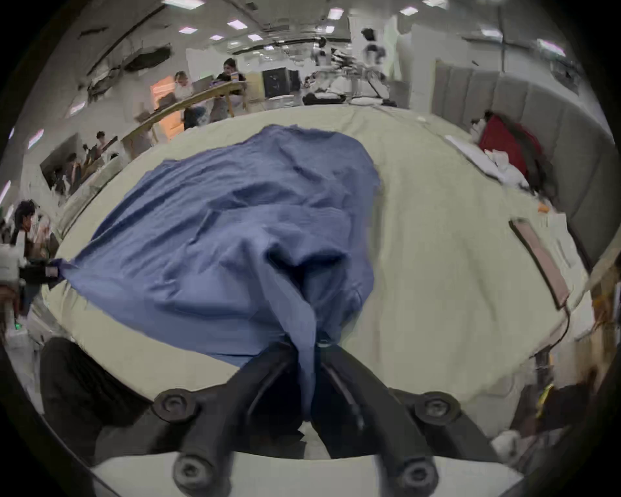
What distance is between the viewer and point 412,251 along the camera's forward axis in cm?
16.7

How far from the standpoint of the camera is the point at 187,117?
70.24 inches

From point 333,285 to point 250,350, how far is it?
0.255 ft

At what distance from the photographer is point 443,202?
0.21 meters

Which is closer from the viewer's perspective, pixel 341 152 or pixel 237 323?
pixel 237 323

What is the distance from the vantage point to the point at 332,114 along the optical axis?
583mm

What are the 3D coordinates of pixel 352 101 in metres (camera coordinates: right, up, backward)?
(0.634, 2.203, -2.159)

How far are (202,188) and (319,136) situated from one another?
23.0 centimetres

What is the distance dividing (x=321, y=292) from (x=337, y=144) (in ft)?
0.91

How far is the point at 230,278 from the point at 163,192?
0.975ft

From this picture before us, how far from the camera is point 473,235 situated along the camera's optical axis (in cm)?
17.1

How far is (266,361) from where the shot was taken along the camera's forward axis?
74mm

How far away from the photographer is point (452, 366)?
0.10 meters

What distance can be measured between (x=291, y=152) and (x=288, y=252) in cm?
22.4

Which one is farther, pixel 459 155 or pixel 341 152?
pixel 459 155

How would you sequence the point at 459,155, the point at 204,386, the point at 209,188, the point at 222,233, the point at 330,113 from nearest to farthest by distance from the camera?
1. the point at 204,386
2. the point at 222,233
3. the point at 209,188
4. the point at 459,155
5. the point at 330,113

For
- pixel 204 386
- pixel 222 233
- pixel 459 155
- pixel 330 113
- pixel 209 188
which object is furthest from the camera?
pixel 330 113

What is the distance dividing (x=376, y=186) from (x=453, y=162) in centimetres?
25.3

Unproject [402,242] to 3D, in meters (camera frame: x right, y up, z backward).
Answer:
(0.094, 0.006, -0.175)

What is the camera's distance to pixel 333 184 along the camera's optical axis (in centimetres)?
22.4

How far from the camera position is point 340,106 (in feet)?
2.42

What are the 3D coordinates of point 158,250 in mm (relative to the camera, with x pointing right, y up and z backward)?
(-192, -3, -184)

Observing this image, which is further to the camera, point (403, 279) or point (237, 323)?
point (403, 279)
